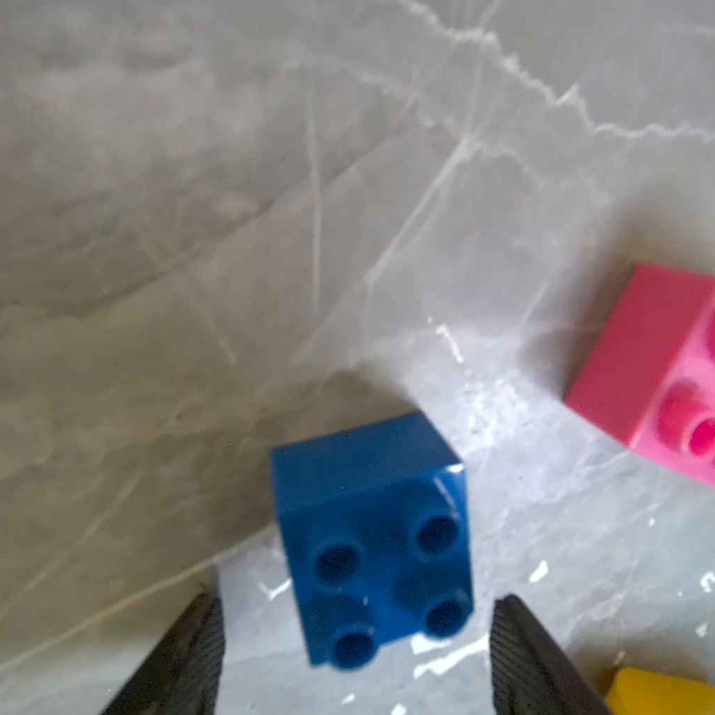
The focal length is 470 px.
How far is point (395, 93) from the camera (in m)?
0.076
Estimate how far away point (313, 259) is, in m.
0.080
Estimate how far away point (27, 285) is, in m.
0.072
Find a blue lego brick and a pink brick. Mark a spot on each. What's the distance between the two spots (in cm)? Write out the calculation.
Blue lego brick: pixel (371, 486), depth ≈ 7.4 cm
Pink brick: pixel (699, 372), depth ≈ 8.5 cm
Gap across the image ≈ 6.2 cm
Depth gap = 8.5 − 7.4 = 1.1 cm
Total distance = √(gap across the image² + depth gap²) = √(6.2² + 1.1²) = 6.3 cm
